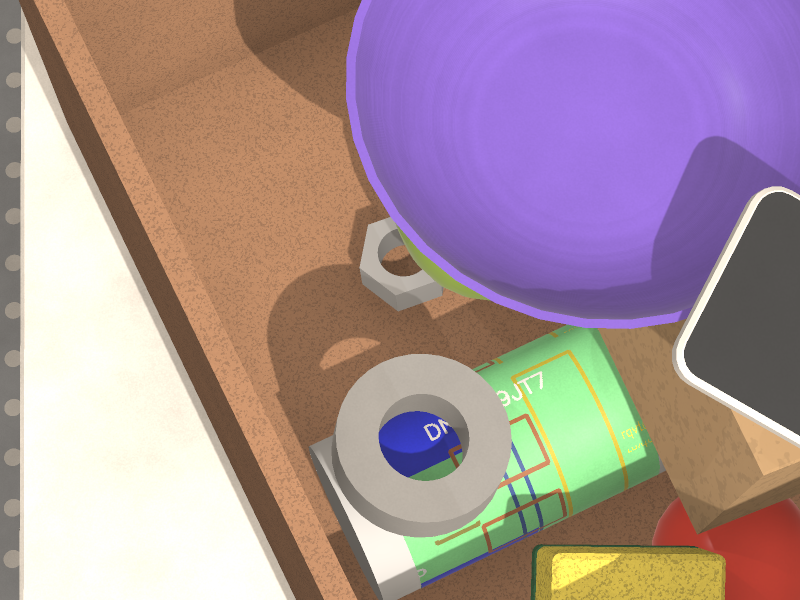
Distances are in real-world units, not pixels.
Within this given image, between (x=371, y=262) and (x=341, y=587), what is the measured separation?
274 mm

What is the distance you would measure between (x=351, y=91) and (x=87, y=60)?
0.278ft

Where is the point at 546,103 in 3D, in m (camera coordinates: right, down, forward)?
(0.049, -0.066, 0.870)

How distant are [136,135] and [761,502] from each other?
12.28 inches

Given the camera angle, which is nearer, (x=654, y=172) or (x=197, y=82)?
(x=654, y=172)

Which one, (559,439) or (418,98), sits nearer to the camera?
(418,98)

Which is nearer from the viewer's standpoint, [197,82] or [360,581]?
[360,581]

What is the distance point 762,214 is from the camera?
0.81 meters

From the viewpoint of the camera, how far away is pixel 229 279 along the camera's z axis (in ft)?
3.35

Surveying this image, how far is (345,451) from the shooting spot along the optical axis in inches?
35.24

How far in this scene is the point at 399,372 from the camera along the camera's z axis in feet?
2.98

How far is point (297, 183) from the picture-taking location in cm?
103.7

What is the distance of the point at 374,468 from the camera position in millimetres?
894

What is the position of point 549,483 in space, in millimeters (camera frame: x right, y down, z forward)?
(54, 66, 928)

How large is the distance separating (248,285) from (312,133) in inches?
2.78

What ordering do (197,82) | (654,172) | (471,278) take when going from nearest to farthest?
(471,278), (654,172), (197,82)

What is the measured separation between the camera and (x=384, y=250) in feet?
3.34

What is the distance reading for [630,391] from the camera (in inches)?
35.88

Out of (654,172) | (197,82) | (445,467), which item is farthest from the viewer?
(197,82)

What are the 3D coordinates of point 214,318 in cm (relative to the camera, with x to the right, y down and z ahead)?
(-5.6, 0.6, 78.2)

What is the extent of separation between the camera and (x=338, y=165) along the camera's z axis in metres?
1.04

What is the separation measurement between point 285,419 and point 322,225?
83 mm

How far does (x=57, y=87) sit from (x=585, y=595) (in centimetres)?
28.6
